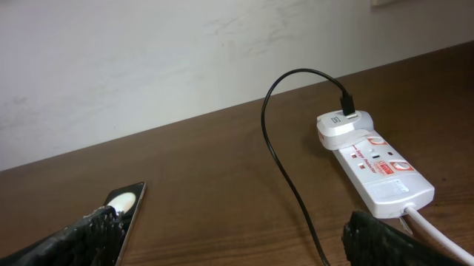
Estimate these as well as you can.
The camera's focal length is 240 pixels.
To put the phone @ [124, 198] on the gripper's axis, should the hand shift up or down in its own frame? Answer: down
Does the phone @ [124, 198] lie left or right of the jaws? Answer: left
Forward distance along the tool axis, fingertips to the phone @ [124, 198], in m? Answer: 0.248
